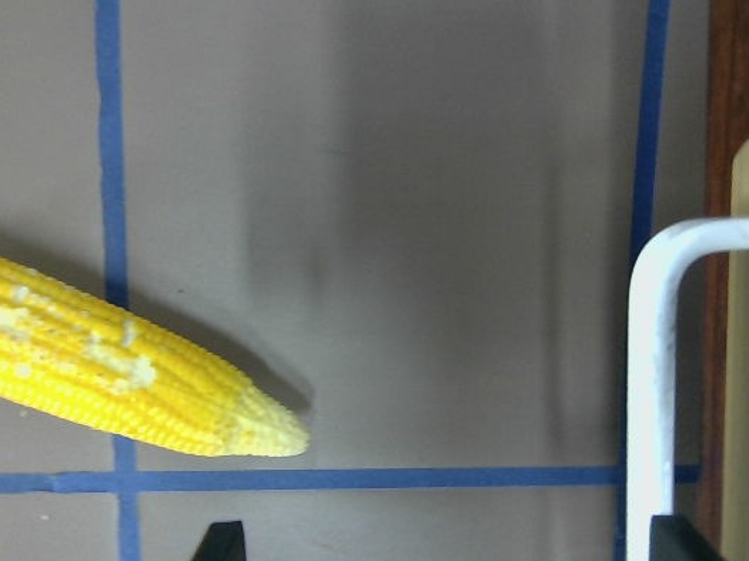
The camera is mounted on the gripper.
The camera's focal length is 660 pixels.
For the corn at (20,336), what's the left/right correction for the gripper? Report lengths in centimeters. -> left by 15 cm
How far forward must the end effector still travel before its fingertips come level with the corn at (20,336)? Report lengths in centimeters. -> about 9 cm
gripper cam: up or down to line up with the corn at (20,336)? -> up
